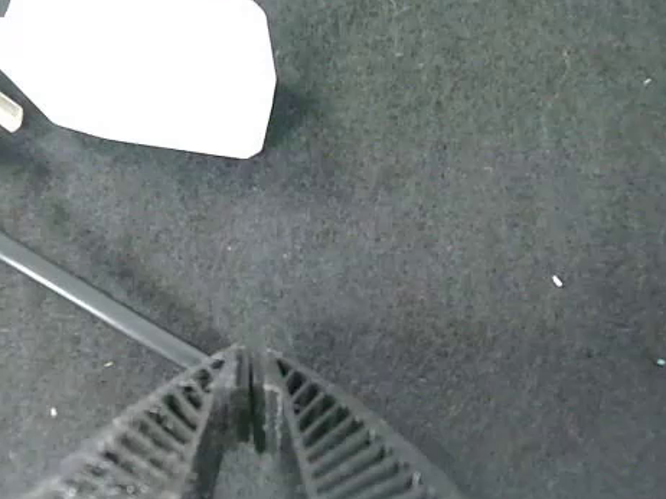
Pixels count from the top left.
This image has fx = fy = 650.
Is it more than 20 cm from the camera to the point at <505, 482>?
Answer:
No
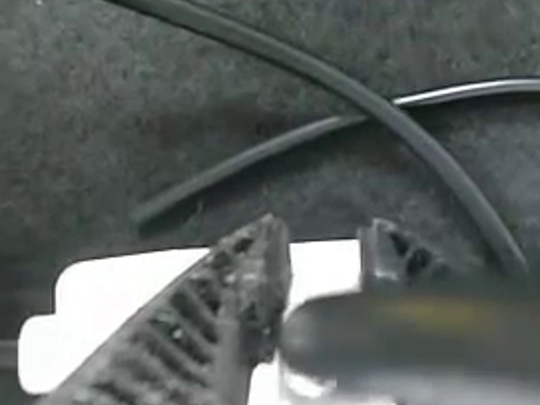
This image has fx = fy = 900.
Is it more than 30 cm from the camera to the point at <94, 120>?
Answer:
No
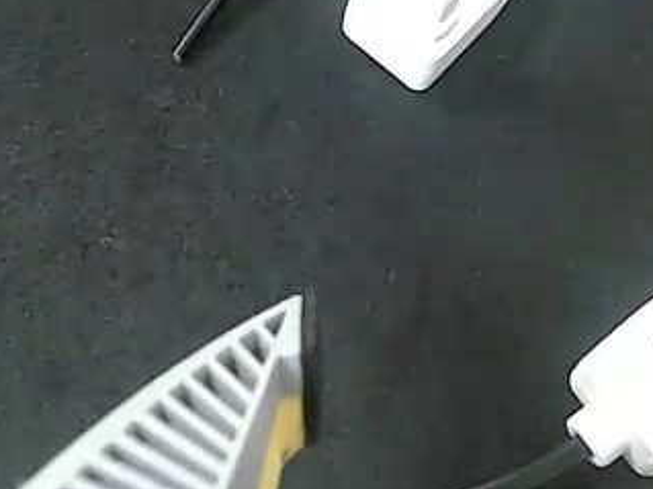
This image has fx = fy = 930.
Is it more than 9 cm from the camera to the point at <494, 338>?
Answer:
Yes
